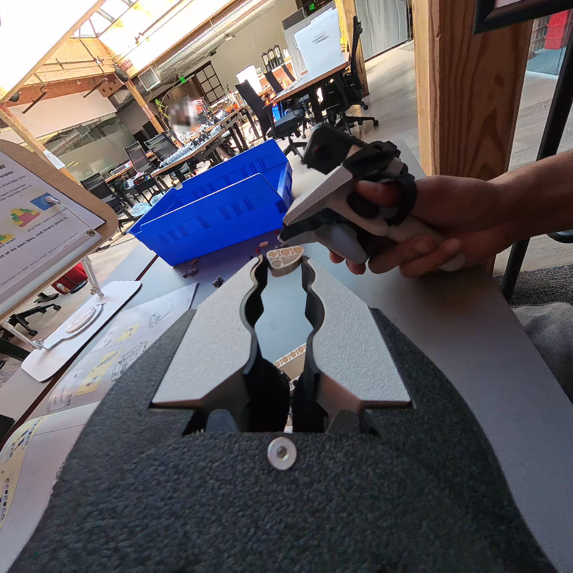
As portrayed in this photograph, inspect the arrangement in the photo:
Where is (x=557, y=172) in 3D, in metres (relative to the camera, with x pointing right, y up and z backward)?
(0.204, 0.086, -0.182)

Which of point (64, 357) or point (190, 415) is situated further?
point (64, 357)

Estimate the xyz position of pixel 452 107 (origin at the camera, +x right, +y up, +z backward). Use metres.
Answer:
(0.391, 0.422, -0.566)

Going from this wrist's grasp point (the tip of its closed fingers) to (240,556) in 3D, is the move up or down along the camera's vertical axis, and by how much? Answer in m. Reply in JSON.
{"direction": "down", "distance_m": 0.057}

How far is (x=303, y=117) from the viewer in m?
2.799

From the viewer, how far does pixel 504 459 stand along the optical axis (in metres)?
0.133

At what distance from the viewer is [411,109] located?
9.166 ft

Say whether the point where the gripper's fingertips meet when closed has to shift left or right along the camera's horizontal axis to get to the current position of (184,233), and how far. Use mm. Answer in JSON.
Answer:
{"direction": "left", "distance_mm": 188}

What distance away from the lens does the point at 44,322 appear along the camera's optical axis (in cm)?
279.6

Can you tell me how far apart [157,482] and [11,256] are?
50.0 cm

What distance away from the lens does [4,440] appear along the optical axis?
1.072ft

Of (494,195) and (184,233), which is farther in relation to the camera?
(184,233)

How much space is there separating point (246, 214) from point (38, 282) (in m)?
0.326

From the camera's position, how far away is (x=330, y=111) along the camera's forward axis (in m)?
3.000

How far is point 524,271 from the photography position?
3.144ft

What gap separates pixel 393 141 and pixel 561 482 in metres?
0.567

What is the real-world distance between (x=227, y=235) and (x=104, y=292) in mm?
349

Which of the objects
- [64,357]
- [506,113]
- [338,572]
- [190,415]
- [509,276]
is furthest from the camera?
[509,276]

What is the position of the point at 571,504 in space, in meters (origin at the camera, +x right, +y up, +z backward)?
(0.136, -0.104, -0.115)

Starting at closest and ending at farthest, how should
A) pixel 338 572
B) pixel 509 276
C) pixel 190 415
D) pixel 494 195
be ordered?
pixel 338 572 < pixel 190 415 < pixel 494 195 < pixel 509 276

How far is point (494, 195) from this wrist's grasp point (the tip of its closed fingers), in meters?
0.175

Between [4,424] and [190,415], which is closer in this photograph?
[190,415]

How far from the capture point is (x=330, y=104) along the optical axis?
2899 mm

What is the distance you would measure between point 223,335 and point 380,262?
177 millimetres

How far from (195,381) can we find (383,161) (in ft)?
0.668

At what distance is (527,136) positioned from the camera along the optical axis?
1547mm

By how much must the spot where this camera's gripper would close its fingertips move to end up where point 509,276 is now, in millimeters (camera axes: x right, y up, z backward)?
(610, 12, -504)
